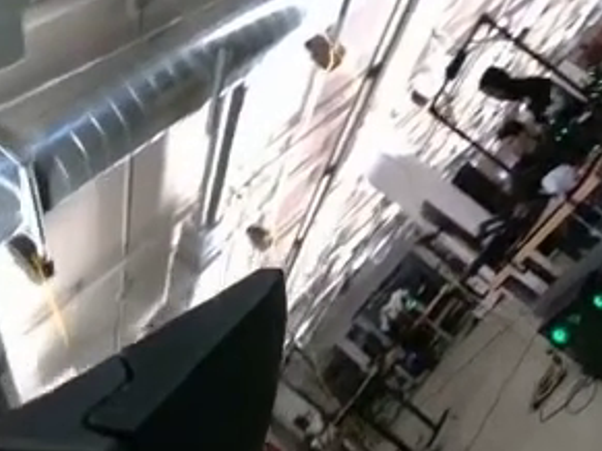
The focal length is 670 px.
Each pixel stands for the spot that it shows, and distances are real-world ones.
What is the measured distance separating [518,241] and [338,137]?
149.8 cm

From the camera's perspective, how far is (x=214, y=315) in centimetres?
8.9

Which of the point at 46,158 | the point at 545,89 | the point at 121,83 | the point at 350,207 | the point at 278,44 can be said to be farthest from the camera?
the point at 350,207

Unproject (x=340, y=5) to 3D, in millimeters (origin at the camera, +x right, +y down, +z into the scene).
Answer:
(243, -1334, 4005)

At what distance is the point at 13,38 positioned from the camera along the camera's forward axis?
2215 mm

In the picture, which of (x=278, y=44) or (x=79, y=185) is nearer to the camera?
(x=79, y=185)

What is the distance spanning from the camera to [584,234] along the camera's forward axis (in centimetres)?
352.1

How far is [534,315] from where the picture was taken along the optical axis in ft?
12.49

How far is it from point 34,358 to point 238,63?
235.9 cm

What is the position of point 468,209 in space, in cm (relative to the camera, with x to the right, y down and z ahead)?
(106.1, -9.8, 414.5)

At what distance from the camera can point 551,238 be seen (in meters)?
3.61

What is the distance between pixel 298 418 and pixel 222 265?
1229 mm

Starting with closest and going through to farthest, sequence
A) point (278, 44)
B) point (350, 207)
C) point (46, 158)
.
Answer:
point (46, 158), point (278, 44), point (350, 207)

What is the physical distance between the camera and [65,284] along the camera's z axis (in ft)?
14.13

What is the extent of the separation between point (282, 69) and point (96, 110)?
155.2 centimetres

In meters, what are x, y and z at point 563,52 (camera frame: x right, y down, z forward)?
(1.628, -1.070, 3.934)

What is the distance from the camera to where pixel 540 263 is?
3.72 metres

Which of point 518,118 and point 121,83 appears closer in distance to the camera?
point 121,83

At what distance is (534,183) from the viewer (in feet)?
11.66

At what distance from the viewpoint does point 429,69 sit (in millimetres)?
4334

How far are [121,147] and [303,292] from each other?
1976 mm

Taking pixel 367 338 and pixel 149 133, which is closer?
pixel 149 133

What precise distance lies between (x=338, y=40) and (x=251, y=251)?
161.8cm
